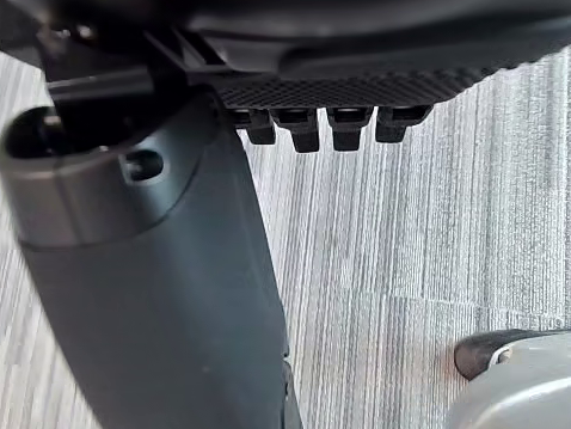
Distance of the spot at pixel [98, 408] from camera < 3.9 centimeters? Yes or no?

no

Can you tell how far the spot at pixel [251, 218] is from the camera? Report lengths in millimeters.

Close to 75 millimeters.

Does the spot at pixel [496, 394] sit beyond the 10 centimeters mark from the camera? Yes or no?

yes

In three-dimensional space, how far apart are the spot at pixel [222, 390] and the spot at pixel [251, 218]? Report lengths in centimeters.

That's roughly 3.1 centimeters.

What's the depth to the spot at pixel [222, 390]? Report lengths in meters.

Maybe 0.064 meters.

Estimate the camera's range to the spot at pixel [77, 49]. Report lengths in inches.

Somewhere near 2.0 inches.

